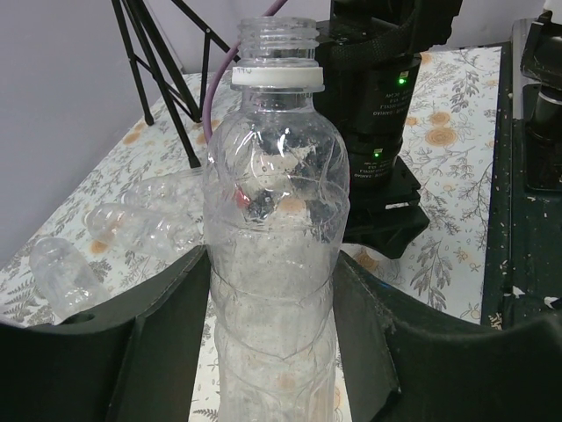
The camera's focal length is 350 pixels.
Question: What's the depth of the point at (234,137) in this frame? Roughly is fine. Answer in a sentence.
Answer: In this image, the depth of the point at (234,137) is roughly 12 centimeters.

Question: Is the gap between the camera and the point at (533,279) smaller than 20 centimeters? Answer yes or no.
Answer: No.

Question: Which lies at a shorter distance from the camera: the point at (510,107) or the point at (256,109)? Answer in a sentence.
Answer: When the point at (510,107) and the point at (256,109) are compared by distance to the camera, the closer is the point at (256,109).

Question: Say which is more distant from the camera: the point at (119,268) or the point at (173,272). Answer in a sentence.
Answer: Comparing the point at (173,272) and the point at (119,268), the more distant object is the point at (119,268).

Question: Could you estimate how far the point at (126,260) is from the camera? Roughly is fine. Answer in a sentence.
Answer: The point at (126,260) appears at a camera distance of 50 centimeters.

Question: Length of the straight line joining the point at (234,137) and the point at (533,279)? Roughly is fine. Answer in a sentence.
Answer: The estimated distance from the point at (533,279) to the point at (234,137) is 34 centimeters.

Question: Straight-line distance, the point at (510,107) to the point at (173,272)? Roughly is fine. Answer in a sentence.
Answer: Measured in 3D, the distance from the point at (510,107) to the point at (173,272) is 54 centimeters.

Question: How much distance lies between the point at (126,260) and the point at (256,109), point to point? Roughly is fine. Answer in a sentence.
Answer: The vector from the point at (126,260) to the point at (256,109) has a length of 45 centimeters.

